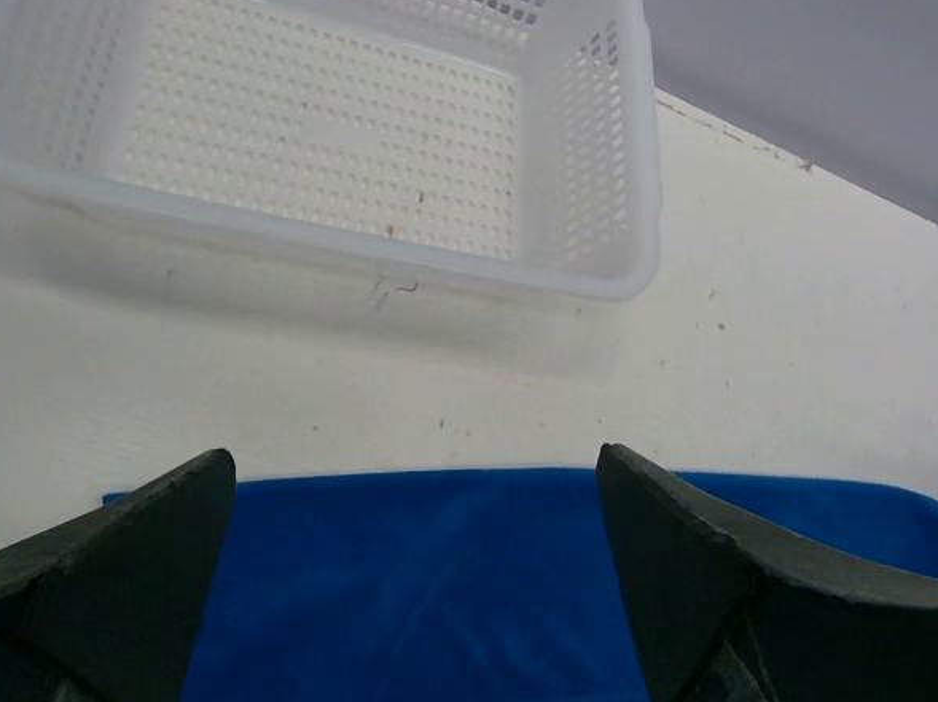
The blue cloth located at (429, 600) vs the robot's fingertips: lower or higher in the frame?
lower
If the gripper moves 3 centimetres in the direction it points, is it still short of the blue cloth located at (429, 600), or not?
yes
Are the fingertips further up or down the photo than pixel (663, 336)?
down
